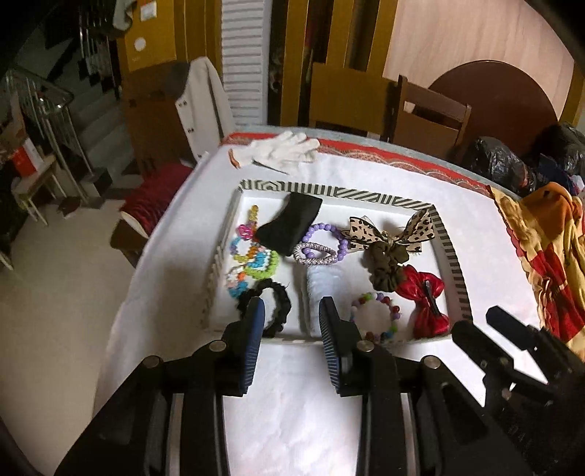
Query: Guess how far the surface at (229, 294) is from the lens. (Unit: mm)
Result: Roughly 253 millimetres
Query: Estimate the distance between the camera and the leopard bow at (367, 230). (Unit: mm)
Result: Roughly 294 millimetres
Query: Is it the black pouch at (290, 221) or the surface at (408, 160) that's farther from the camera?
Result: The surface at (408, 160)
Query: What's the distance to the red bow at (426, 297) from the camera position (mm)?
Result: Roughly 254 millimetres
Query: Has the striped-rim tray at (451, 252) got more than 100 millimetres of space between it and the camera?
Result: Yes
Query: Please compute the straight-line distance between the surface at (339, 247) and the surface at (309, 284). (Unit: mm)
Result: Roughly 94 millimetres
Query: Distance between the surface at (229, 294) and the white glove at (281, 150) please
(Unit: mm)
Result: Roughly 317 millimetres
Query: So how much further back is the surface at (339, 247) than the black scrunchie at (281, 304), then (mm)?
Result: Roughly 61 millimetres
